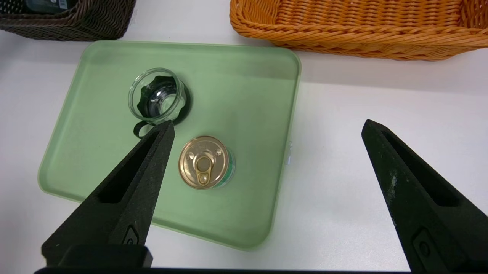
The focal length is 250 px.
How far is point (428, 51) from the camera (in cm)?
26.9
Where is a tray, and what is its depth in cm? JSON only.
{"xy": [239, 78], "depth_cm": 35.9}
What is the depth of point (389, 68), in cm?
31.4
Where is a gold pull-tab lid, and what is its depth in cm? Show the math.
Position in the image: (204, 164)
Opposite edges: (202, 185), (205, 155)
Size in the image = √((205 - 202)² + (185 - 155)²) = 30 px
Actual size ≈ 3.6 cm
Depth = focal length · actual size / size in the image = 250 · 3.6 / 30 = 30.0 cm
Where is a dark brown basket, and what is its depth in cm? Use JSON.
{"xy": [95, 21], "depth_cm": 37.1}
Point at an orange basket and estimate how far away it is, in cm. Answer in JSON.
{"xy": [400, 29], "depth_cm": 23.4}
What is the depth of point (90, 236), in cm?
6.1
